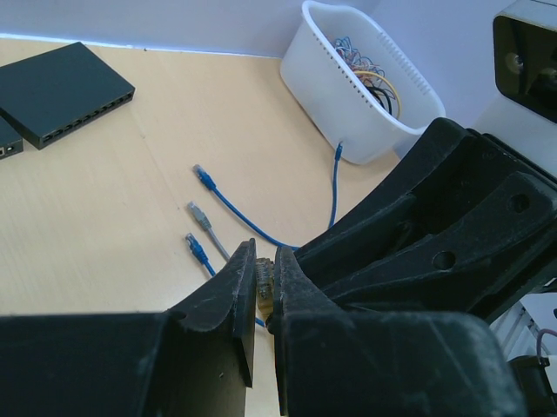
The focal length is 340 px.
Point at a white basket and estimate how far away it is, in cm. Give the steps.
Position in the image: (332, 95)
Endpoints: (303, 21), (402, 141)
Size in the image = √((402 − 303)² + (141 − 21)²) = 156 px
Real size ≈ 28.9 cm
Depth = focal length × real size ÷ size in the image = 340 × 28.9 ÷ 156 = 63.0 cm
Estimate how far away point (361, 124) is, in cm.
62.8
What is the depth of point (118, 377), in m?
0.030
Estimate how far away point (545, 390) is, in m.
0.459
